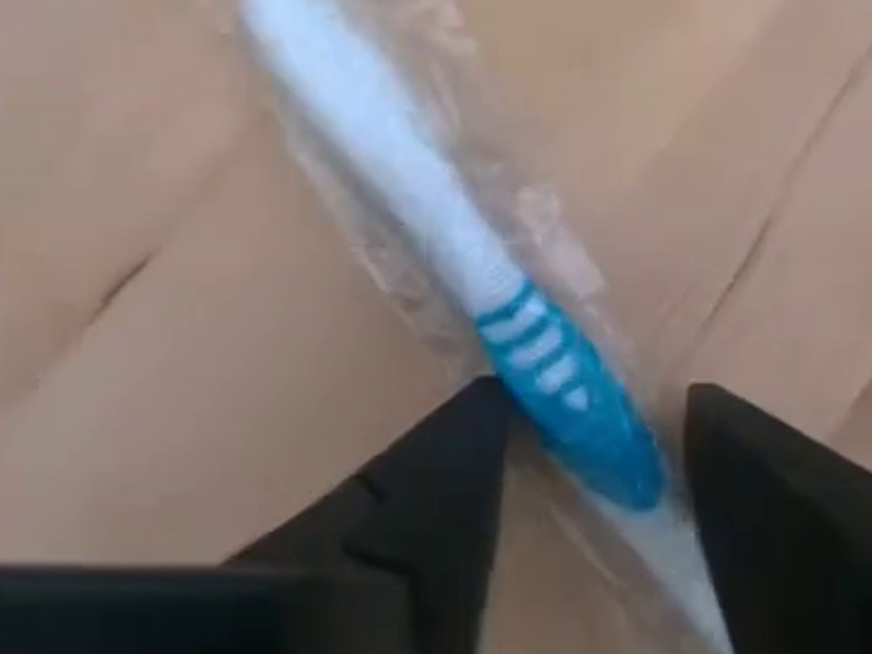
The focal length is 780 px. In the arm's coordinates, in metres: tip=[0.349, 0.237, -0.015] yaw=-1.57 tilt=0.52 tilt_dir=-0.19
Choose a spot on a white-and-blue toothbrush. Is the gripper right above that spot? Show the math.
White-and-blue toothbrush: at (327, 65)
Going straight down, the gripper lands at: (610, 410)
Offset right in the image ~ -0.038 m
Offset up in the image ~ 0.043 m
Image right, in the arm's axes = (cos(yaw), sin(yaw)) = (cos(-1.57), sin(-1.57)) = (0.001, -1.000)
Image up, in the arm's axes = (-sin(yaw), cos(yaw)) = (1.000, 0.001)
Move = offset right * image right + offset up * image up = -0.038 * (0.001, -1.000) + 0.043 * (1.000, 0.001) = (0.043, 0.038) m
Goal = tip + move = (0.349, 0.237) + (0.043, 0.038) = (0.392, 0.275) m
Distance to move = sqrt(0.043**2 + 0.038**2) = 0.057 m
Lined up (within 0.02 m)? 0.057 >= 0.02, so no
